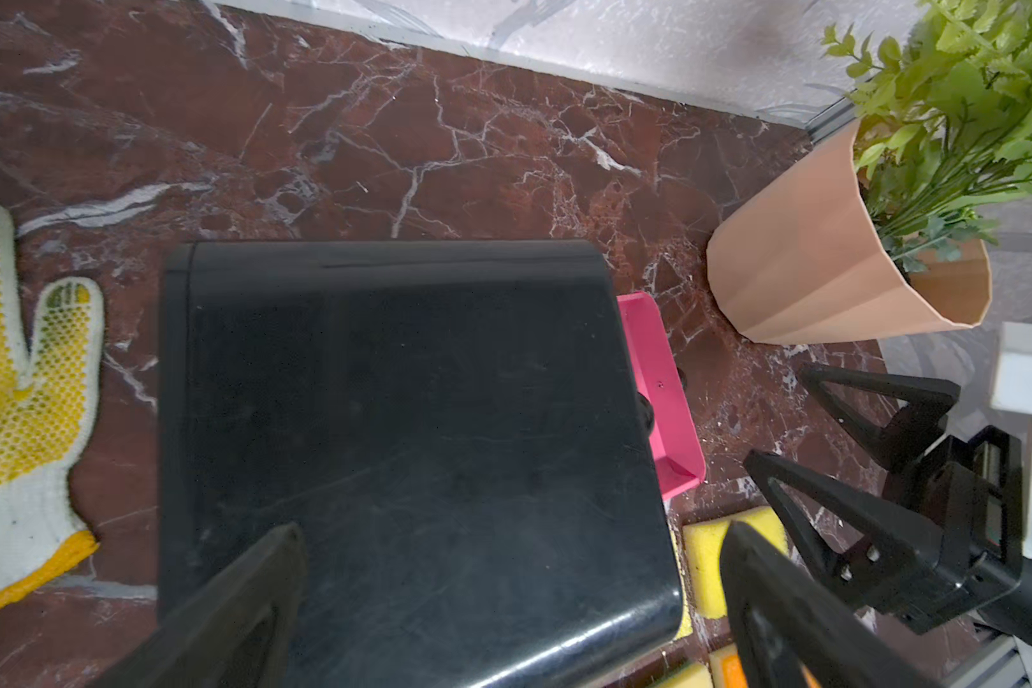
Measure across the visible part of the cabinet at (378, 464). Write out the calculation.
True size ≈ 18.9 cm
Edge pixels: (159, 464), (653, 464)
Apparent size = 653 − 159 = 494 px
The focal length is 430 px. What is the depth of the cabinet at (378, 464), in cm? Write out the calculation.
Distance from the camera = focal length × true size ÷ apparent size = 430 × 18.9 ÷ 494 = 16.5 cm
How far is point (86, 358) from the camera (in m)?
0.268
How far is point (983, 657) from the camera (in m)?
0.533
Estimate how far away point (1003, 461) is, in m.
0.225
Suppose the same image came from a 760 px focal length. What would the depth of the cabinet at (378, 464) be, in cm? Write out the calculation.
Distance from the camera = focal length × true size ÷ apparent size = 760 × 18.9 ÷ 494 = 29.1 cm
